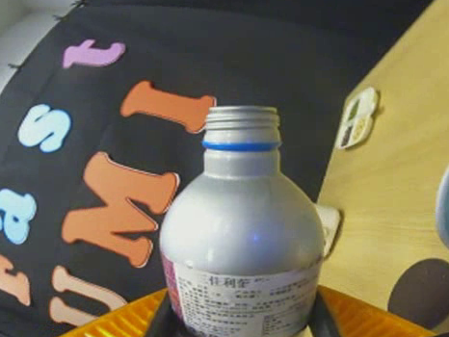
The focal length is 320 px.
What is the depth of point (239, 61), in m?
0.92
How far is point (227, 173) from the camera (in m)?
0.11
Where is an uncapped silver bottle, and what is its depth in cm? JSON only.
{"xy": [238, 235], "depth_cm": 9.8}
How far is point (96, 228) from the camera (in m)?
0.89
